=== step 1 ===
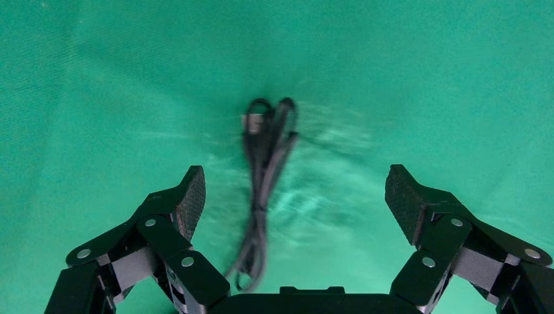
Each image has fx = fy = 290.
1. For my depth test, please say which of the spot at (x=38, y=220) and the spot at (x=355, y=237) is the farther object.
spot at (x=355, y=237)
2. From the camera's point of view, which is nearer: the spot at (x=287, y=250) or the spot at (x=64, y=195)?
spot at (x=64, y=195)
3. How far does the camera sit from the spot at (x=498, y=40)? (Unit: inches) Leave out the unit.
7.7
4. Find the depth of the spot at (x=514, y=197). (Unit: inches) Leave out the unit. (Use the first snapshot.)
9.8
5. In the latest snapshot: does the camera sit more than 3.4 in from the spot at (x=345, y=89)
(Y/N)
Y.
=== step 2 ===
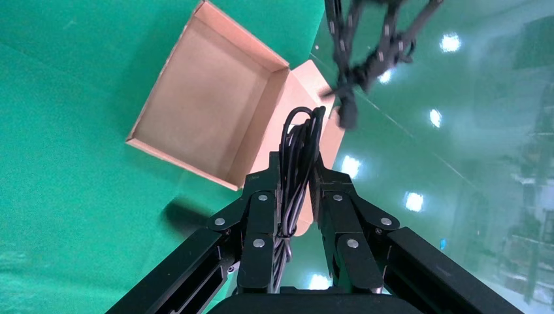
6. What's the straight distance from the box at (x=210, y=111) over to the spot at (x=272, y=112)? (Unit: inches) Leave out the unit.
4.0
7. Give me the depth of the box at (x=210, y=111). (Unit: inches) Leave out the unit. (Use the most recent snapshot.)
18.2
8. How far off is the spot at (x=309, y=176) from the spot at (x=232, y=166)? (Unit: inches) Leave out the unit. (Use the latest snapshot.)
13.9
